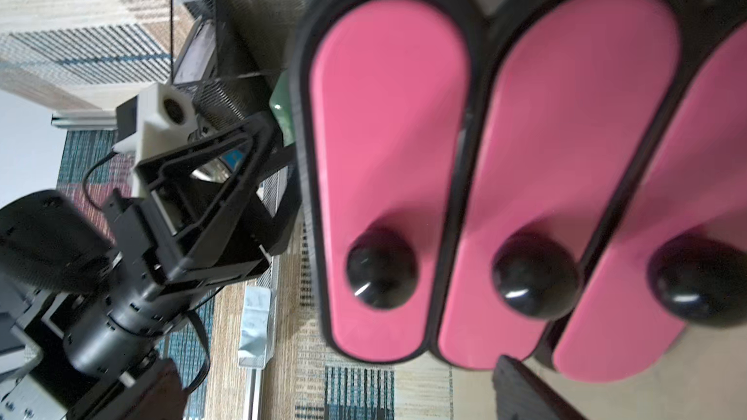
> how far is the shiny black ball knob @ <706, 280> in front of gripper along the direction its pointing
approx. 2.6 centimetres
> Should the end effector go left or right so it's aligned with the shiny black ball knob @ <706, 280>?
right
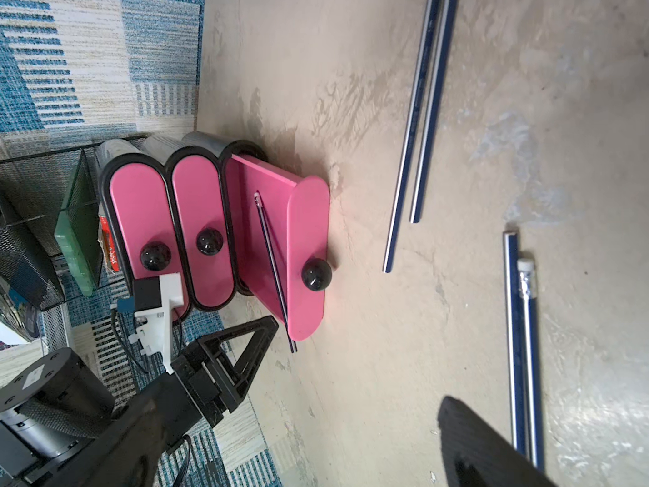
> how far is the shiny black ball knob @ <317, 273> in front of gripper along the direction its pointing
approx. 19.6 centimetres
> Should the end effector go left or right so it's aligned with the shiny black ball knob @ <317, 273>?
right
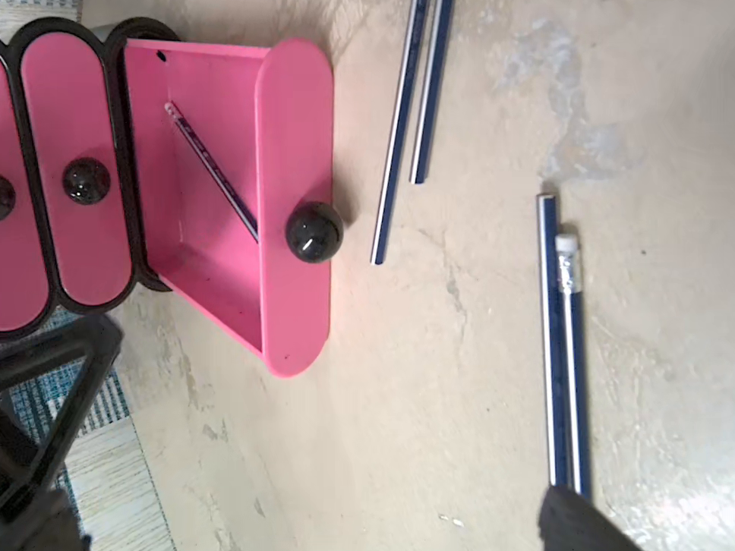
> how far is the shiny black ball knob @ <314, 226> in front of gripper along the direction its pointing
approx. 17.5 centimetres
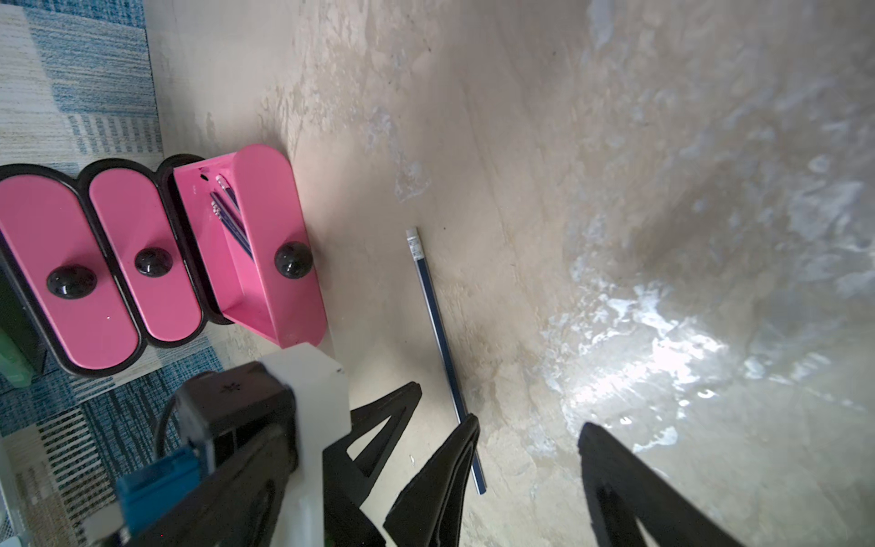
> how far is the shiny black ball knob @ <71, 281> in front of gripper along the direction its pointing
approx. 17.8 centimetres
